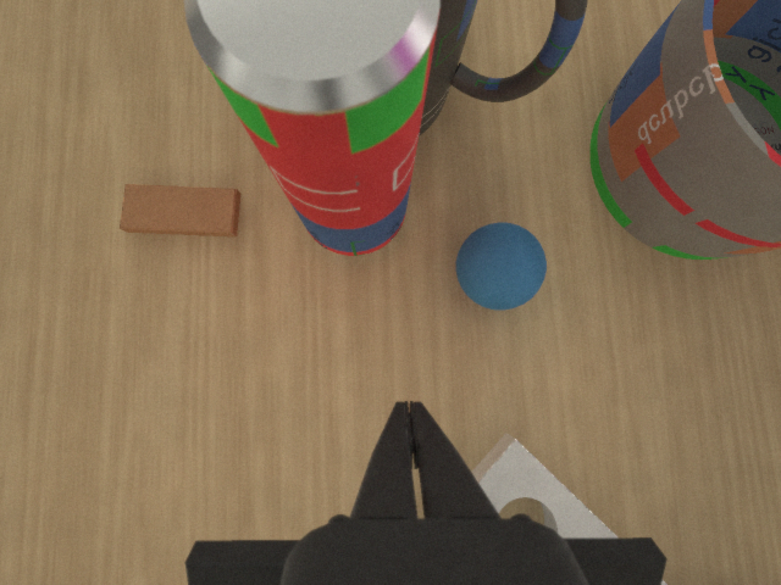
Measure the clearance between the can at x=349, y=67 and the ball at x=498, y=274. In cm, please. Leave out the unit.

3.0

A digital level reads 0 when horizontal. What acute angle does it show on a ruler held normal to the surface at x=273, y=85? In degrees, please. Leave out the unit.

45

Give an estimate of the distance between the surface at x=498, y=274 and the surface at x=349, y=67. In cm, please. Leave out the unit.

11.3

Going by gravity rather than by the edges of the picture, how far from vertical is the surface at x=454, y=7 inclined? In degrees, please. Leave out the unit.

1

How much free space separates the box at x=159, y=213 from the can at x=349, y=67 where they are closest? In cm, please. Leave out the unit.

3.1

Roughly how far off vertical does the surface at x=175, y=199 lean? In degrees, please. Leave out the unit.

90

